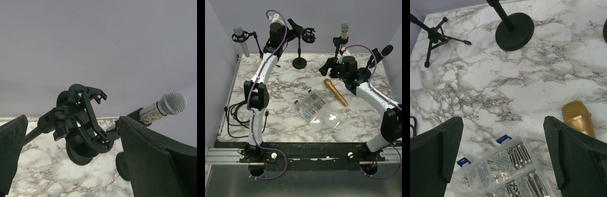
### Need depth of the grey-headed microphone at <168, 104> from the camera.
Roughly 13.4 inches

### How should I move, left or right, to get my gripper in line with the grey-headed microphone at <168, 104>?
Right

